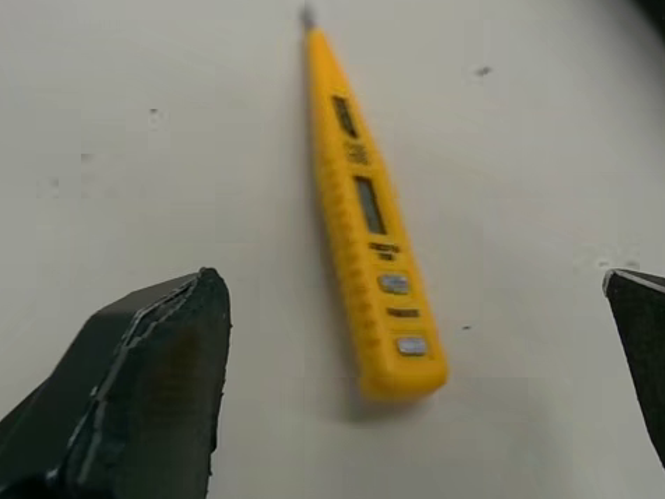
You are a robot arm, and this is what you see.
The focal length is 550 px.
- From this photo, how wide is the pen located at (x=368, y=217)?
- The pen located at (x=368, y=217) is roughly 1.8 centimeters across.
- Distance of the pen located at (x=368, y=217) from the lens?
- Seen from the camera, the pen located at (x=368, y=217) lies at a depth of 11.9 centimeters.
